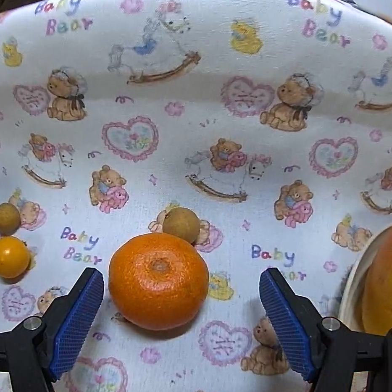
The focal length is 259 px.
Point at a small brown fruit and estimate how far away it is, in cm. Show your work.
Pixel: (181, 224)
Opposite edges: (165, 216), (200, 231)
Span in pixels = √((200 − 165)² + (231 − 216)²) = 38 px
Physical span ≈ 2.3 cm
Distance from the camera = focal length × physical span / span in pixels = 259 × 2.3 / 38 = 15.7 cm
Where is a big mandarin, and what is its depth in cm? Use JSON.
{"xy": [159, 280], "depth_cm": 11.2}
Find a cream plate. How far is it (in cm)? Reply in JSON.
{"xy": [350, 285], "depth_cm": 11.4}
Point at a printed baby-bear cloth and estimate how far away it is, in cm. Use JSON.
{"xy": [181, 138], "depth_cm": 15.3}
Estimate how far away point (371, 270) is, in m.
0.108
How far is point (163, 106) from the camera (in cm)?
13.8
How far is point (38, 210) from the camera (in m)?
0.184
